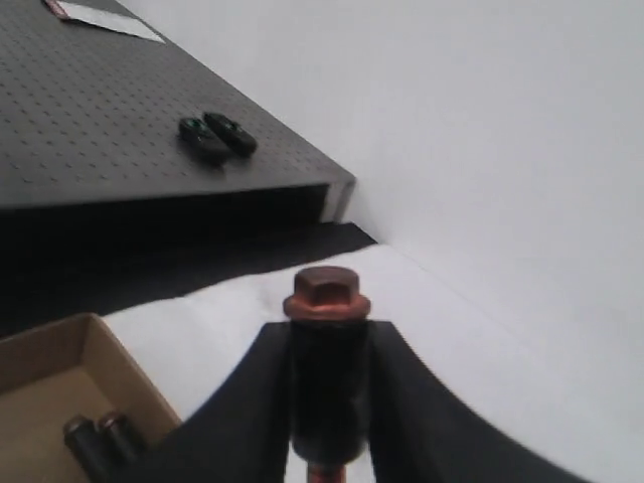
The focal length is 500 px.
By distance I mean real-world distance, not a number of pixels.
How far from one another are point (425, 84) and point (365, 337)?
59.8 centimetres

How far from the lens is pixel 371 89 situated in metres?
0.716

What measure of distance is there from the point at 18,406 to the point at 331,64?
0.604 m

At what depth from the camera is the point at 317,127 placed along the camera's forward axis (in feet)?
2.631

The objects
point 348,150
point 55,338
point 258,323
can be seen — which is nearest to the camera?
point 55,338

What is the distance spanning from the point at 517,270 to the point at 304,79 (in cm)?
44.3

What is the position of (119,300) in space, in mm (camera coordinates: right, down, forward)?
(-183, 72, 448)

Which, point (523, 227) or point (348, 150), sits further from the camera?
point (348, 150)

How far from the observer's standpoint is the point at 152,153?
1.933 feet

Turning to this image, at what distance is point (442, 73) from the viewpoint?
0.634m

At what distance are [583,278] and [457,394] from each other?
196 millimetres

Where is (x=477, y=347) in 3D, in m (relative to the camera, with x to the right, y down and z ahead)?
(0.178, 0.147, 0.575)

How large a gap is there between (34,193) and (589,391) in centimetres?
60.3

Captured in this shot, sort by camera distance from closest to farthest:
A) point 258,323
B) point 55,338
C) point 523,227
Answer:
point 55,338, point 258,323, point 523,227

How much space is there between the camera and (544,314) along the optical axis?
23.05 inches

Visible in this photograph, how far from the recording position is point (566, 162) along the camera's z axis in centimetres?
54.8

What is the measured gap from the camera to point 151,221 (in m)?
0.527

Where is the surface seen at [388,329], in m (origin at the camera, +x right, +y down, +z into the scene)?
(0.015, 0.024, 0.110)

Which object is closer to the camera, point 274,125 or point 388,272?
point 388,272

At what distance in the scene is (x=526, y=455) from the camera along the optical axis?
2.61 inches

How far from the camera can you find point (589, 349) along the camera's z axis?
55.5cm

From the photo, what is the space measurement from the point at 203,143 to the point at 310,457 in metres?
0.565

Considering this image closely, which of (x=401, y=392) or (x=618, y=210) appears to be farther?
(x=618, y=210)
